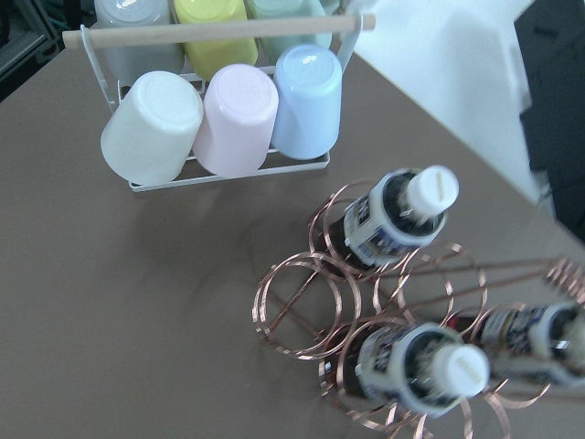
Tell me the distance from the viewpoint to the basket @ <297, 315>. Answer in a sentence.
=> Its depth is about 46.8 cm.
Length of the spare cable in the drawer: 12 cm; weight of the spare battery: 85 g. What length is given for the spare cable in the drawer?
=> 12 cm
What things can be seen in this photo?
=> Pastel cups in a white wire basket and small white-capped bottles in a copper-coloured wire rack on a grey-brown surface.
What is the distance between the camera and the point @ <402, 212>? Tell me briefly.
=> 32.5 cm.
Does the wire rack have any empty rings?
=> Yes, it does
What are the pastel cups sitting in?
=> A white wire basket
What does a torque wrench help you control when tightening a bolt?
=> It helps you control how much turning force is applied to the bolt.
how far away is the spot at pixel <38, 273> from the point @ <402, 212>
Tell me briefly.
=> Approximately 36.6 cm.
